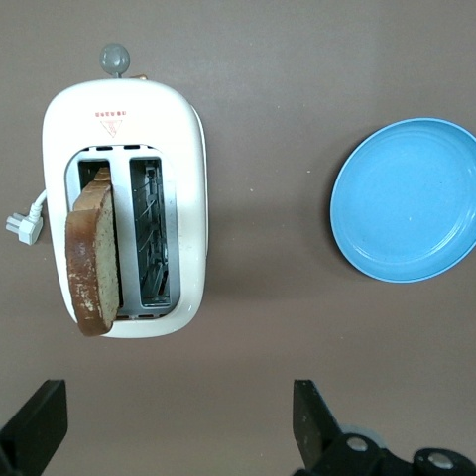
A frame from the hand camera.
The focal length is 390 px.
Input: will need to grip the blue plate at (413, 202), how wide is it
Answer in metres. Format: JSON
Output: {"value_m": 0.198}
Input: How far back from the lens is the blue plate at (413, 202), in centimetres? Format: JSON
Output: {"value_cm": 47.4}
